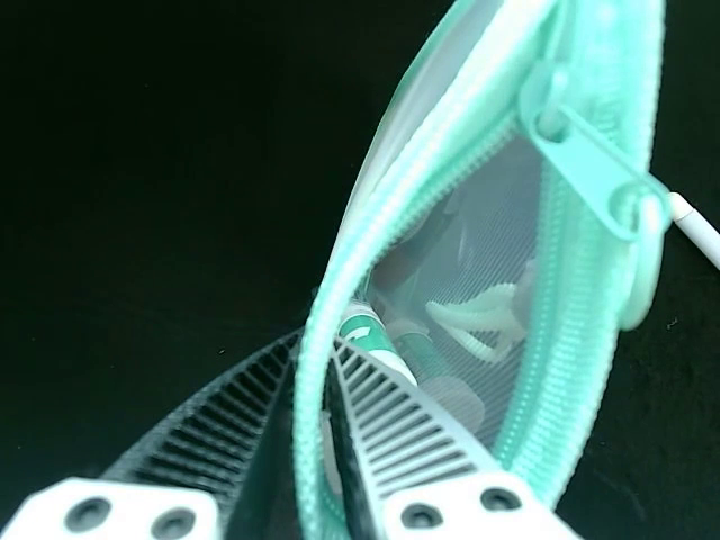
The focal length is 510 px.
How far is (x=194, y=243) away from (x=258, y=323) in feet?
0.156

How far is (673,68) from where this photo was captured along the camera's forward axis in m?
0.228

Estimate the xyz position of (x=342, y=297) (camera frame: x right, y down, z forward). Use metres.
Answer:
(-0.001, 0.007, 0.104)

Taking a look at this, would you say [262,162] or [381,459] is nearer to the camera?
[381,459]

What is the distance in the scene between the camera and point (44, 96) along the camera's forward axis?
0.757 feet

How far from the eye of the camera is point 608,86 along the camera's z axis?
0.090 m

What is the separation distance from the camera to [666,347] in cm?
24.0

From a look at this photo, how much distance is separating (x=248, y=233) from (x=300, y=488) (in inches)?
5.82

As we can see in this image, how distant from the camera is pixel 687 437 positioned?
0.245m

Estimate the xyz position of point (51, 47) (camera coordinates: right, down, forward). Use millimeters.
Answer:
(-132, -96, 228)

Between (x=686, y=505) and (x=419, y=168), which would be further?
(x=686, y=505)

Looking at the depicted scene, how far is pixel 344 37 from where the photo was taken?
0.746 feet

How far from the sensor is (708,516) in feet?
0.815

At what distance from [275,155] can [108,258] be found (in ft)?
0.299

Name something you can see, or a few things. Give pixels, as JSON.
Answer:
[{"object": "green-and-white tube", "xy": [378, 336]}]

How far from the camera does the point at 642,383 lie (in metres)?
0.243

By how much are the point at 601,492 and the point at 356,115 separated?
21.4 cm
